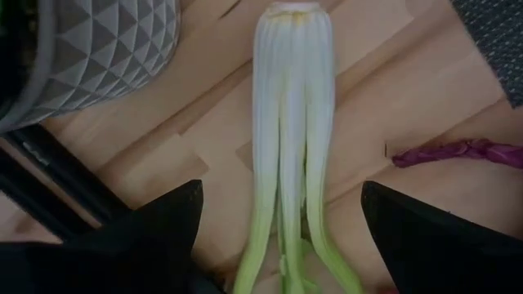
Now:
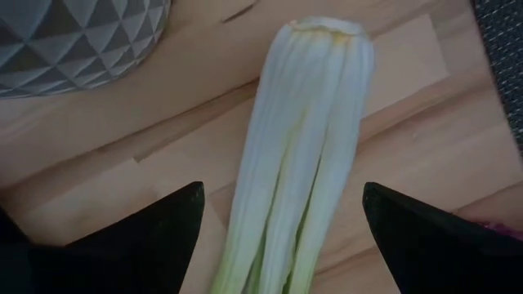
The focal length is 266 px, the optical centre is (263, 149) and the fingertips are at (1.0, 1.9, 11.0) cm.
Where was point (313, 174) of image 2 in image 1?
[304, 124]
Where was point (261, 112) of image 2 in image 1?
[257, 86]
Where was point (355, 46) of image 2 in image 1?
[312, 20]
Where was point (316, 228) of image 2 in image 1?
[316, 162]
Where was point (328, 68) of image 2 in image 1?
[295, 43]
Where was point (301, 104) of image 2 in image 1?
[282, 73]
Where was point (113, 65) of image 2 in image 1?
[152, 69]
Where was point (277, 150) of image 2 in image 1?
[273, 114]
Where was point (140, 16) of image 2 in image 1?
[162, 32]
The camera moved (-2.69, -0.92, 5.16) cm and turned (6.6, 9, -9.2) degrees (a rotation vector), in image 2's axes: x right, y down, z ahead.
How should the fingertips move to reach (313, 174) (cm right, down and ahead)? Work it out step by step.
Same point in image 1: (304, 124)
Lens distortion: small
Without the rotation = (304, 124) rotated by (-6.6, -9, 9.2) degrees = (263, 158)
Shift in x = 263 - 313 = -50 px
Pixels from centre = 263 - 263 = 0 px
Depth = (focal length * move right - pixels from centre * move ahead) / shift = (266 * (-2.69) - 0 * 5.16) / (-50) = (-715.54 - 0) / (-50) = -715.54 / (-50) = 14.3 cm
Right of the camera = (x - centre x) * depth / focal length = (313 - 263) * 14.3 / 266 = 2.7 cm
Down from the camera = (y - centre y) * depth / focal length = (174 - 149) * 14.3 / 266 = 1.3 cm
From the fingertips = (right, down, depth) - fingertips = (2.7, 1.3, 14.3) - (1.0, 1.9, 11.0) = (1.7, -0.6, 3.3) cm
Between the fingers? no
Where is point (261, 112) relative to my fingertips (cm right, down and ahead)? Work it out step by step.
Same point in image 1: (257, 86)
Lens distortion: small
Without the rotation = (257, 86) rotated by (-6.6, -9, 9.2) degrees = (223, 113)
Shift in x = 223 - 261 = -38 px
Pixels from centre = 223 - 263 = -40 px
Depth = (focal length * move right - pixels from centre * move ahead) / shift = (266 * (-2.69) - (-40) * 5.16) / (-38) = (-715.54 - (-206.4)) / (-38) = -509.14 / (-38) = 13.4 cm
Right of the camera = (x - centre x) * depth / focal length = (261 - 263) * 13.4 / 266 = -0.1 cm
Down from the camera = (y - centre y) * depth / focal length = (112 - 149) * 13.4 / 266 = -1.9 cm
From the fingertips = (right, down, depth) - fingertips = (-0.1, -1.9, 13.4) - (1.0, 1.9, 11.0) = (-1.1, -3.8, 2.4) cm
Between the fingers? no
